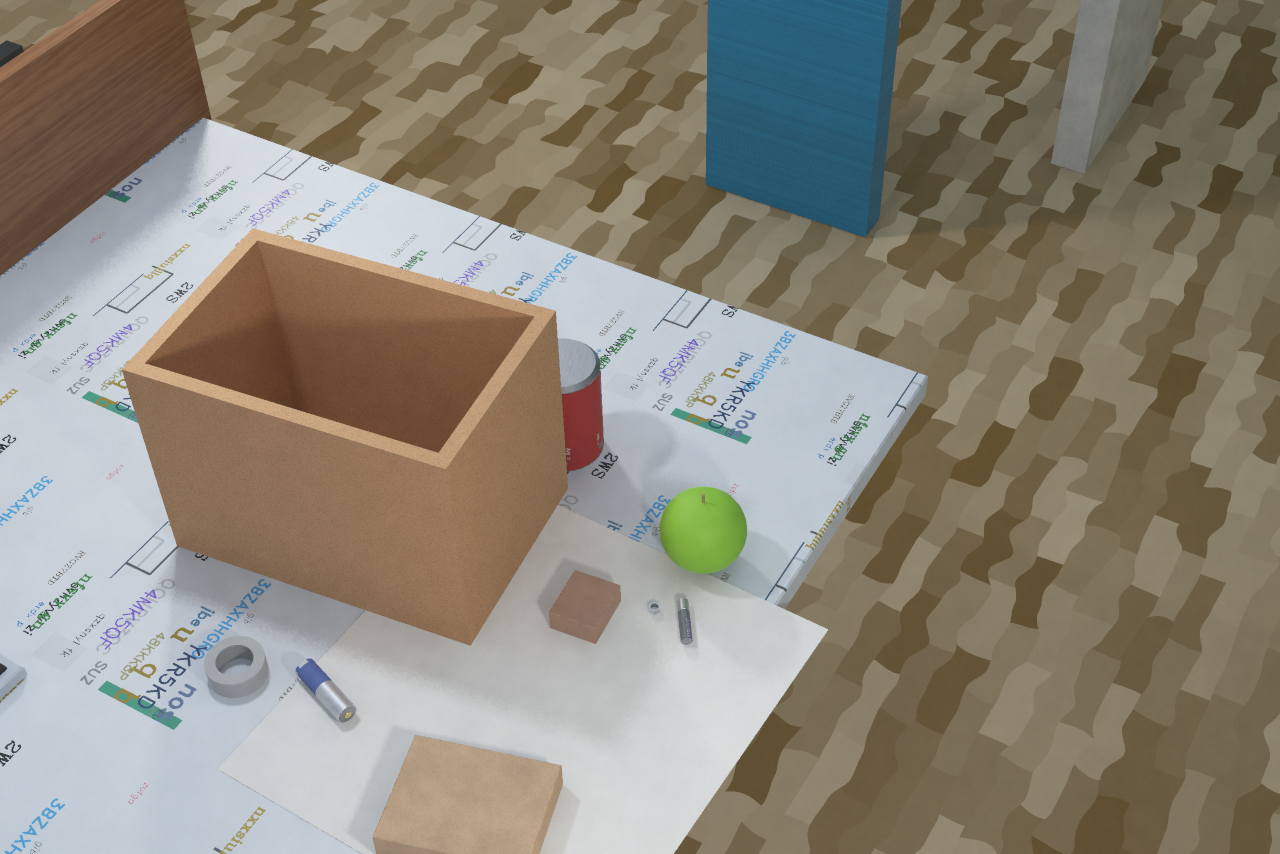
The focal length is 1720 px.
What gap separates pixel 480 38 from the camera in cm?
345.2

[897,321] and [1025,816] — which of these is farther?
[897,321]

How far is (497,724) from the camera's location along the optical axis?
4.665 ft

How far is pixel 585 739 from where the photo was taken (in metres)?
1.410

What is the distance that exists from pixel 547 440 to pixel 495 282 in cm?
35.2

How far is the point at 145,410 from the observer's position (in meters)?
1.438

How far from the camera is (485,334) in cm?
149.0

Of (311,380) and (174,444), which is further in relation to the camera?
(311,380)

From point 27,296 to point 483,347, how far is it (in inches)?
23.88

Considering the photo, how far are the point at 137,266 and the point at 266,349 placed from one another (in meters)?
0.339

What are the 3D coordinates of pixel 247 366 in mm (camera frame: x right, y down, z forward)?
(-358, -55, 1571)

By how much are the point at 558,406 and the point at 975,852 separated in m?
0.945

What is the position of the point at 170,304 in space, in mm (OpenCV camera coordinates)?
(-493, -129, 1808)

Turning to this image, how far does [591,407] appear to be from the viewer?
1.579 meters

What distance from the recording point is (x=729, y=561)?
150.6 centimetres

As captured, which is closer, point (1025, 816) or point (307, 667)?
point (307, 667)

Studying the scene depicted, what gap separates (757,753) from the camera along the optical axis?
2.234 meters
